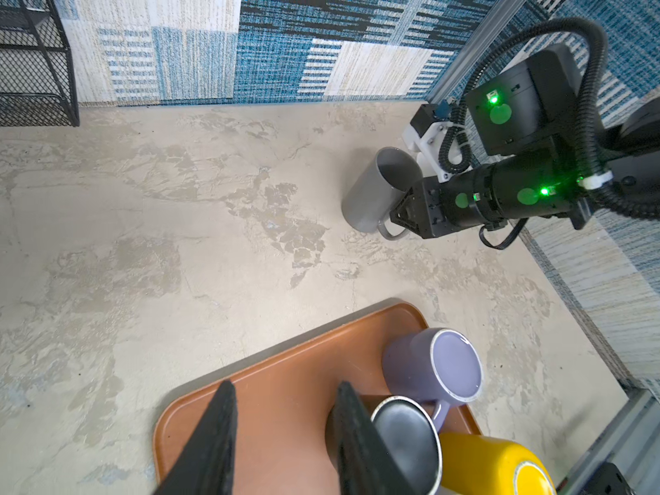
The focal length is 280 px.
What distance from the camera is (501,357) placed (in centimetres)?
49.8

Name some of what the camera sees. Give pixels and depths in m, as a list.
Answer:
- counter (130,213): 0.341 m
- tray (290,396): 0.335 m

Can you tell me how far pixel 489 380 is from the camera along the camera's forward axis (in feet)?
1.54

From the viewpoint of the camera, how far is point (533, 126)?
0.24 metres

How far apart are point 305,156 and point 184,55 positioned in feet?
0.81

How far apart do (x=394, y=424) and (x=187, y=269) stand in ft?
0.94

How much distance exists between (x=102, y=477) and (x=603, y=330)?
2.813ft

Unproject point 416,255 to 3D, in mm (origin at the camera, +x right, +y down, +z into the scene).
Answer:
(150, 12, 518)

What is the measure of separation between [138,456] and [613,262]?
0.82 m

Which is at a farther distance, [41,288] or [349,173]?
[349,173]

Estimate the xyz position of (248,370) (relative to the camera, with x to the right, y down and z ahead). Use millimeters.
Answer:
(-97, 134, 320)

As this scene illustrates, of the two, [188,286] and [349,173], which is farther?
[349,173]

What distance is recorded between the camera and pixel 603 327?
0.64m

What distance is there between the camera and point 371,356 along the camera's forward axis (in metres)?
0.40

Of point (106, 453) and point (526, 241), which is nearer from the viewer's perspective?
point (106, 453)

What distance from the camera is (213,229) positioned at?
0.38 metres

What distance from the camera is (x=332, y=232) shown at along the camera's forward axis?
463 millimetres

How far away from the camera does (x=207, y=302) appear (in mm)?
339
